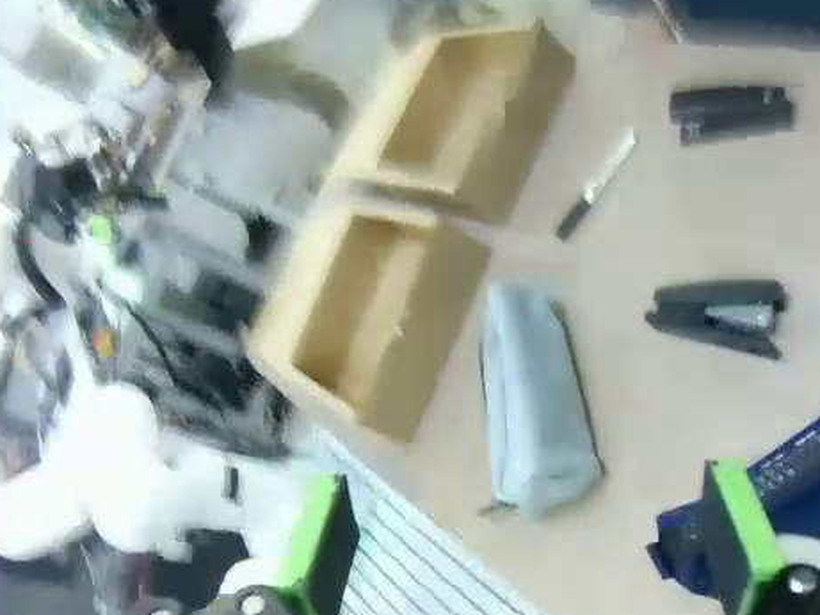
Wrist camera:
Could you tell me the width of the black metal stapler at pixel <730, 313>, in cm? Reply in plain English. The black metal stapler at pixel <730, 313> is roughly 5 cm across.
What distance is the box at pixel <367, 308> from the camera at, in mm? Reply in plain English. The distance between the lens and the box at pixel <367, 308> is 857 mm.
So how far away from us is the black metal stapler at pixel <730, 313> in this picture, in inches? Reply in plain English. Relative to the camera, the black metal stapler at pixel <730, 313> sits at a depth of 20 in.
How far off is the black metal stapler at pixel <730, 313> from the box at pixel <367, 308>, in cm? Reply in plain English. A string stretched from the box at pixel <367, 308> to the black metal stapler at pixel <730, 313> would measure 51 cm.
